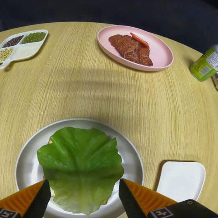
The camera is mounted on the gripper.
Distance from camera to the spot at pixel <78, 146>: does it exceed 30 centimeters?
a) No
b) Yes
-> a
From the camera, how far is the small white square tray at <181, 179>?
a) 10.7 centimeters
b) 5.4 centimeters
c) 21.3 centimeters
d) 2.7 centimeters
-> c
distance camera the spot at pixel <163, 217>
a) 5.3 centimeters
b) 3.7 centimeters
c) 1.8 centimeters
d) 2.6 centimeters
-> a
